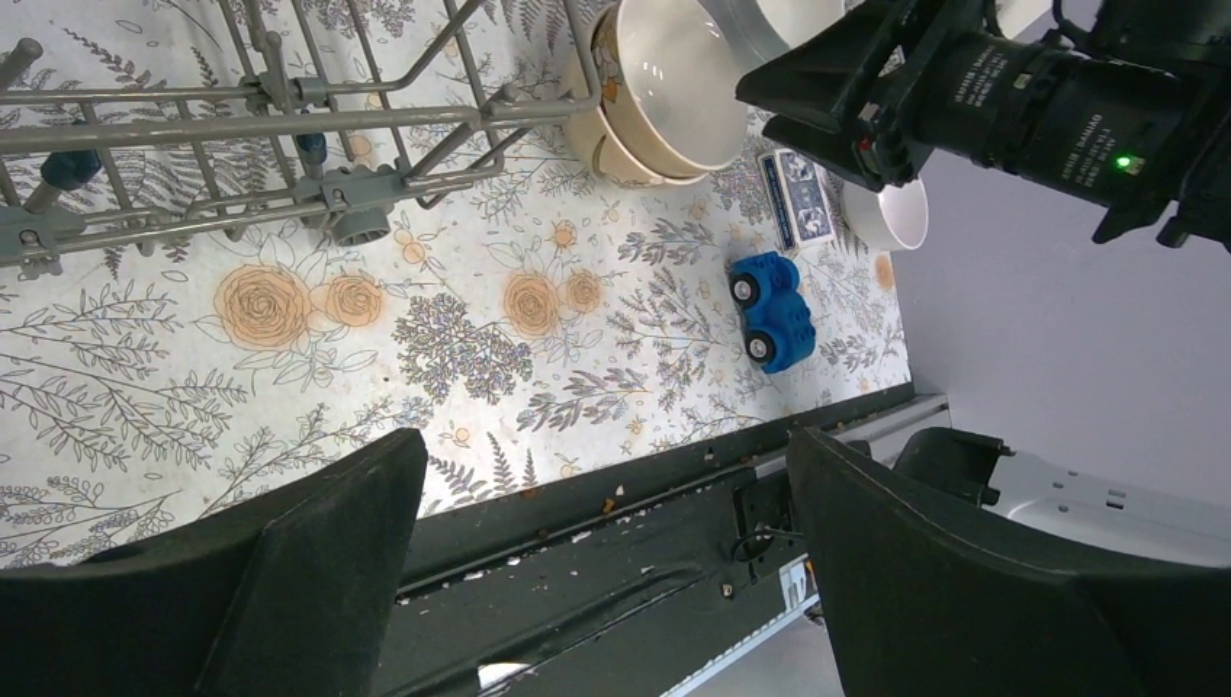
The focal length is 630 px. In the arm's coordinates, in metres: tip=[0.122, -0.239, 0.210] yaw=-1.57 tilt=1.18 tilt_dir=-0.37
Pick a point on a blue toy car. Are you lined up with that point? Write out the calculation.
Blue toy car: at (780, 334)
Going straight down, the gripper lands at: (336, 445)
Error right in the image ≈ 0.318 m
Error up in the image ≈ 0.092 m
Image right, in the arm's axes = (cos(yaw), sin(yaw)) = (cos(-1.57), sin(-1.57)) = (0.001, -1.000)
Image up, in the arm's axes = (-sin(yaw), cos(yaw)) = (1.000, 0.001)
Move = error right × image right + error up × image up = 0.318 × (0.001, -1.000) + 0.092 × (1.000, 0.001) = (0.092, -0.318) m
Goal = tip + move = (0.122, -0.239) + (0.092, -0.318) = (0.214, -0.557) m
Length of the move = √(0.092² + (-0.318)²) = 0.331 m
Lined up (within 0.02 m)? 0.331 ≥ 0.02, so no
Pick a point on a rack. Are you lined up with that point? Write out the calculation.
Rack: at (340, 196)
Going straight down, the gripper lands at: (336, 445)
Error right in the image ≈ -0.032 m
Error up in the image ≈ 0.090 m
Image right, in the arm's axes = (cos(yaw), sin(yaw)) = (cos(-1.57), sin(-1.57)) = (0.001, -1.000)
Image up, in the arm's axes = (-sin(yaw), cos(yaw)) = (1.000, 0.001)
Move = error right × image right + error up × image up = -0.032 × (0.001, -1.000) + 0.090 × (1.000, 0.001) = (0.090, 0.032) m
Goal = tip + move = (0.122, -0.239) + (0.090, 0.032) = (0.212, -0.207) m
Length of the move = √(0.090² + 0.032²) = 0.096 m
Lined up (within 0.02 m)? 0.096 ≥ 0.02, so no
